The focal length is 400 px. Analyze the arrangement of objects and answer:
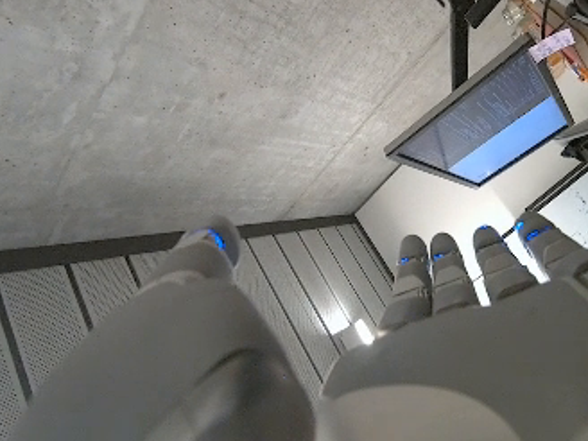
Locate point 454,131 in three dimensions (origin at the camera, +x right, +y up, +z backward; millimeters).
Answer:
(382, 195, -883)

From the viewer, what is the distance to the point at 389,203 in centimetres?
271.7

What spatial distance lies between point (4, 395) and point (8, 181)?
534mm

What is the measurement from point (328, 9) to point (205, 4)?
16.20 inches

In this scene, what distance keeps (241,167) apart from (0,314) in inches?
34.20

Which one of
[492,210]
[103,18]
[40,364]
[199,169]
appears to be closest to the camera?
[103,18]

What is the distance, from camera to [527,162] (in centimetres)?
210.0

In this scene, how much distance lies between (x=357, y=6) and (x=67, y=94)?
897 millimetres

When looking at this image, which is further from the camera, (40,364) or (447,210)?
(447,210)

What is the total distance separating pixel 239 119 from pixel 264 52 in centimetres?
27.0

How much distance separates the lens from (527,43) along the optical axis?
675 mm

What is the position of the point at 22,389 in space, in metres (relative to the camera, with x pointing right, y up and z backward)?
(-0.729, -0.431, -1.297)

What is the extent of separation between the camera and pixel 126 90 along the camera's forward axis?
4.024ft

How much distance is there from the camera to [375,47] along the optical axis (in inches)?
61.01

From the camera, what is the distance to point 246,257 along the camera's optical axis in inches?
81.33

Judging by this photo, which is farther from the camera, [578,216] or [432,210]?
[432,210]

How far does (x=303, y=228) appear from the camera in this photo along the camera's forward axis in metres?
2.455

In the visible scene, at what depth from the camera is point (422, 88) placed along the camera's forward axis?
1.991 meters

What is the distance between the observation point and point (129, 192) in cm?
157.7

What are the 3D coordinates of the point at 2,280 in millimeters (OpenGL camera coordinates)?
(-871, -167, -1447)

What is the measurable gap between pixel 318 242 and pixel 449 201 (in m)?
0.878

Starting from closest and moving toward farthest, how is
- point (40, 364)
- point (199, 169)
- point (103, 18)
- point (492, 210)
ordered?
1. point (103, 18)
2. point (40, 364)
3. point (199, 169)
4. point (492, 210)

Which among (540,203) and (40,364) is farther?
(540,203)
